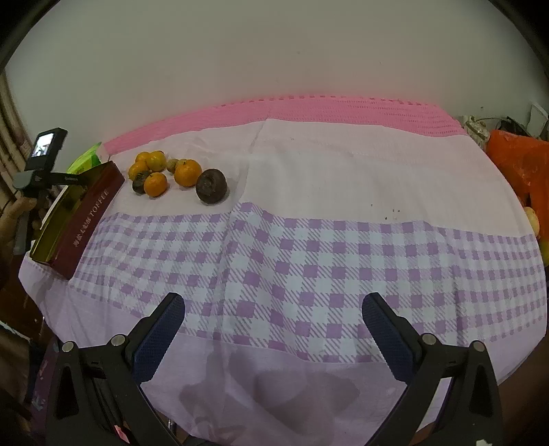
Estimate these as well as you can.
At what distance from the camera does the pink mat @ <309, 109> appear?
15.0 in.
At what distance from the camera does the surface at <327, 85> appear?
16.0 in.
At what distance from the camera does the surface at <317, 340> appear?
5.7 in.
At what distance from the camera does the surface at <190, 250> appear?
8.3 in.
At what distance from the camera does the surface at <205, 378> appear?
5.2 in.
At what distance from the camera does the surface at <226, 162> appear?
11.5 in.
